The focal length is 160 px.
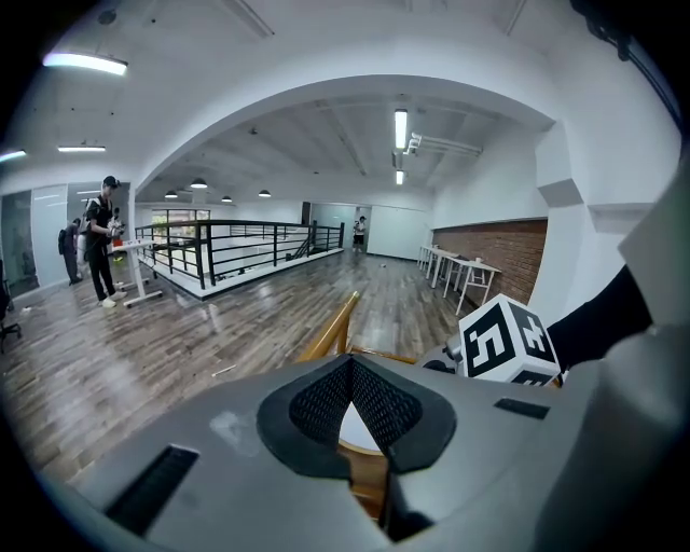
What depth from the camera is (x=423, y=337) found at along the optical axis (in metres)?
1.53

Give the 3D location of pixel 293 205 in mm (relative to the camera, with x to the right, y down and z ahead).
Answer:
(-2098, -2703, 5847)

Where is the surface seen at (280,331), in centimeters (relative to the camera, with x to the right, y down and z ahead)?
(-63.1, 52.6, 142.5)

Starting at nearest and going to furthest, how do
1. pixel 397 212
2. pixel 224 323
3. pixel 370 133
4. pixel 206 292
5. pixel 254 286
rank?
pixel 224 323 → pixel 206 292 → pixel 254 286 → pixel 370 133 → pixel 397 212

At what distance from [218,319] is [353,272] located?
283.9 cm

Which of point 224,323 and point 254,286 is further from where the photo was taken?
point 254,286

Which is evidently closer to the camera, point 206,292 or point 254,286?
point 206,292

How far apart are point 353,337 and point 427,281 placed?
2.87 metres

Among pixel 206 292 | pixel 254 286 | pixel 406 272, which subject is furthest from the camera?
pixel 406 272

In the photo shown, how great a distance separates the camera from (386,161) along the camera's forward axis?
14.161 ft

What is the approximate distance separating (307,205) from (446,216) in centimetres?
469.1

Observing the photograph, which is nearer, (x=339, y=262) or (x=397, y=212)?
(x=339, y=262)

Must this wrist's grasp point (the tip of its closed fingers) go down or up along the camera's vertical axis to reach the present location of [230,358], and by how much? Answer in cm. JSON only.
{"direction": "down", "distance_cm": 57.1}

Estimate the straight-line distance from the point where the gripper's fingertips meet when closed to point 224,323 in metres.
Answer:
1.80

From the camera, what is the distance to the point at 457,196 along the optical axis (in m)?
3.20

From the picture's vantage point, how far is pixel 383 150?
3731mm

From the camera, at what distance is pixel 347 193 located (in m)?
5.67

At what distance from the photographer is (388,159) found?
13.623 feet

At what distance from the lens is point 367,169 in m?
5.20

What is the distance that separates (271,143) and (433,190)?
558.5 cm

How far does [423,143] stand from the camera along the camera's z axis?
2317 mm

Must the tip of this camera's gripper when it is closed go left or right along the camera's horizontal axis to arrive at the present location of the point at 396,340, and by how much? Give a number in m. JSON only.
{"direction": "right", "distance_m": 0.453}

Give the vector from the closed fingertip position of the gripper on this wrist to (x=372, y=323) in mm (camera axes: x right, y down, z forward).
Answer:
(256, 479, 1628)

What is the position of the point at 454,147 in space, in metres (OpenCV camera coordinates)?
(1.855, -2.250, 2.123)

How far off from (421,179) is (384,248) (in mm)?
2766

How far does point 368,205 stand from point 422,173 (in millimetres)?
2148

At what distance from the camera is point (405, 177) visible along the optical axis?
4.65 m
